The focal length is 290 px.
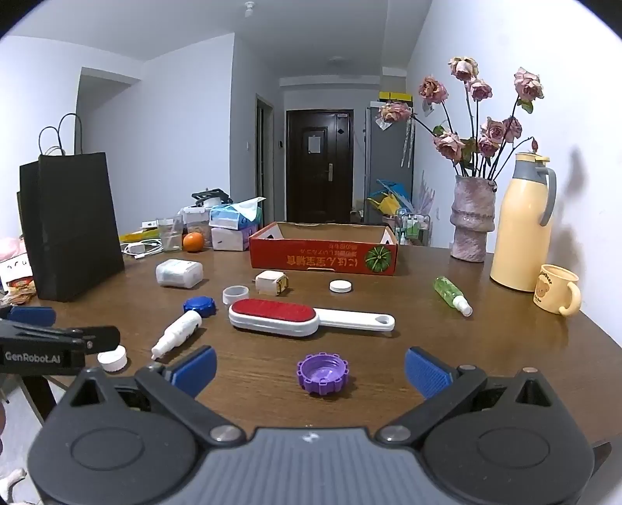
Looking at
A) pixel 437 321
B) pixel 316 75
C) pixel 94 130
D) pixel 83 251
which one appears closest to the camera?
pixel 437 321

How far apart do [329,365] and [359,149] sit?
490.5cm

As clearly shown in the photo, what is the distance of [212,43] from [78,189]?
314.0cm

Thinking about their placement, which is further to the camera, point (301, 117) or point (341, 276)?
point (301, 117)

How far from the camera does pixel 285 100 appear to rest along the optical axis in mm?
4385

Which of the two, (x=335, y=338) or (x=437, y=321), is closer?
(x=335, y=338)

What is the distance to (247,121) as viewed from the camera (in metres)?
3.131

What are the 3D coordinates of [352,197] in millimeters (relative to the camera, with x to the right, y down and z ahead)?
(712, -1441, 4868)

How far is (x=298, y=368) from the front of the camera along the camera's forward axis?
0.293 metres

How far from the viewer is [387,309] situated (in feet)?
1.535

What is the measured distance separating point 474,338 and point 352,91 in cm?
505.5

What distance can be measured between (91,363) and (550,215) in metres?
0.838

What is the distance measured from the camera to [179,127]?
2.718m

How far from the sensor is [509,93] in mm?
759

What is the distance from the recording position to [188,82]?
2.515 meters

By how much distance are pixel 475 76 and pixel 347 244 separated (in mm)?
539

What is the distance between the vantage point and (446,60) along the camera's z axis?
1405mm

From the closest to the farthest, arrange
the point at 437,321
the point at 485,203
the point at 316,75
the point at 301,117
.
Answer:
the point at 437,321, the point at 485,203, the point at 316,75, the point at 301,117

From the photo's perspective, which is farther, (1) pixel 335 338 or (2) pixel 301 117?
(2) pixel 301 117

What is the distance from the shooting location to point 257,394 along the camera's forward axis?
280 millimetres

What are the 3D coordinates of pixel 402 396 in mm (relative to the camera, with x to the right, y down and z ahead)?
(95, 121, 276)

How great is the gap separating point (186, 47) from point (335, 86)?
2686 millimetres

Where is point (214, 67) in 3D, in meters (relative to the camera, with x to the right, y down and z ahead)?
(-1.084, -2.363, 2.430)
